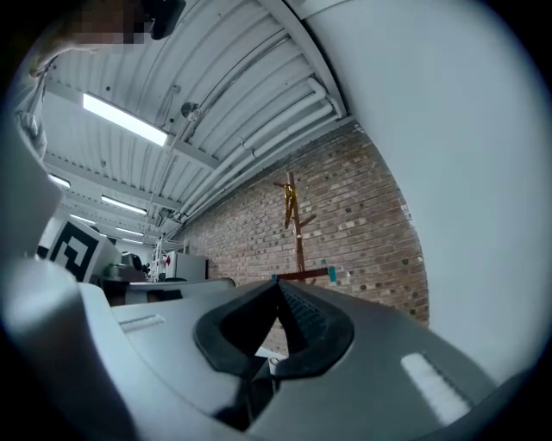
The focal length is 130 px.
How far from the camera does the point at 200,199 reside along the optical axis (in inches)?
83.89

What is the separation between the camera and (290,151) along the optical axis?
4.749 ft

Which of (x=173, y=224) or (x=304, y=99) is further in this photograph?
(x=173, y=224)

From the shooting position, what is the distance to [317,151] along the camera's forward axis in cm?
121.9

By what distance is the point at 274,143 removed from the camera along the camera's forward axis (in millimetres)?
1258

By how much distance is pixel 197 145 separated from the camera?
1526 mm

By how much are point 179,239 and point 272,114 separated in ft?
13.717

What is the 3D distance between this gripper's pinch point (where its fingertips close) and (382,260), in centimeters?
92.7

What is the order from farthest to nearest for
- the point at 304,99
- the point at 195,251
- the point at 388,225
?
the point at 195,251, the point at 304,99, the point at 388,225

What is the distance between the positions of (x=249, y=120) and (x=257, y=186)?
831mm

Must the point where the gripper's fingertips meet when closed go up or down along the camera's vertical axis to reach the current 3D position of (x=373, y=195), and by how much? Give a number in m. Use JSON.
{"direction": "up", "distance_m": 0.217}

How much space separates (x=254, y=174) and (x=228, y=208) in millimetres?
678

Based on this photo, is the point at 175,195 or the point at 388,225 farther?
the point at 175,195

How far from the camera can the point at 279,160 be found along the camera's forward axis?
1525 millimetres

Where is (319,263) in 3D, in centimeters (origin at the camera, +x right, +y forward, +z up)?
(31.5, 94.9, -35.2)

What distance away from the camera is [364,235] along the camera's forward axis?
80.4 centimetres

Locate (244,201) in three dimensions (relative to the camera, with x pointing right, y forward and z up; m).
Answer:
(-0.469, 1.749, 0.226)

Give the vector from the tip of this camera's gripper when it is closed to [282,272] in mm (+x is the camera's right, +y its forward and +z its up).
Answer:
(41, 1009, -442)

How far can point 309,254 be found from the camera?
1.015 metres

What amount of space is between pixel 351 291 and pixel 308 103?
1492mm

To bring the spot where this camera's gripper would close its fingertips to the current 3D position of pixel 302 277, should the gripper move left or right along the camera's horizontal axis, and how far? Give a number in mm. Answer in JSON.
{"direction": "right", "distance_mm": 94}

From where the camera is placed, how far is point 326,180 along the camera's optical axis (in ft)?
3.568

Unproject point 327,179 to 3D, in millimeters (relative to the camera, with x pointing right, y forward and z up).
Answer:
(428, 1084, 335)

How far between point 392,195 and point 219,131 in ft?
6.324

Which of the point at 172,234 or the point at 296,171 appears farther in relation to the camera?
the point at 172,234

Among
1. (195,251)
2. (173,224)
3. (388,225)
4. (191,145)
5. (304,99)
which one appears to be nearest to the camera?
(388,225)

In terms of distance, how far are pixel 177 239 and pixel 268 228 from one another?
4.109 meters
